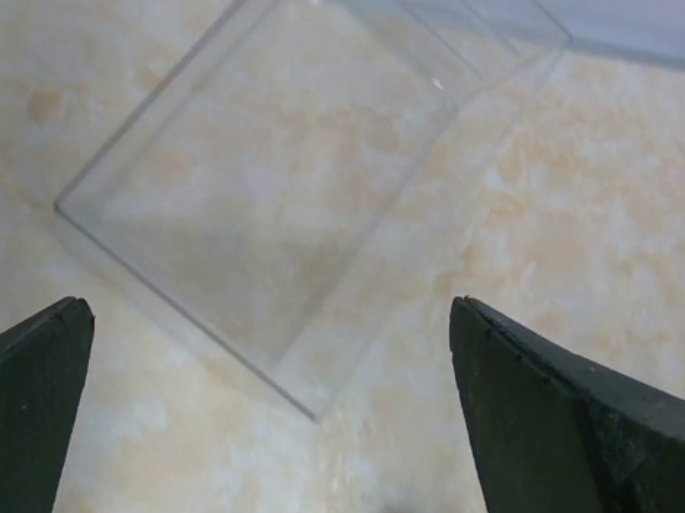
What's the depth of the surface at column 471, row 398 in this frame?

138 mm from the camera.

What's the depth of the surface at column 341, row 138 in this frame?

391 mm from the camera.

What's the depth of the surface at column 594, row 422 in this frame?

89 mm from the camera.

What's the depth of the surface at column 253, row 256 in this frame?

362 mm from the camera.

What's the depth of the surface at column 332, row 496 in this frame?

368 mm from the camera.

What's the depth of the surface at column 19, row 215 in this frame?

312 mm from the camera.

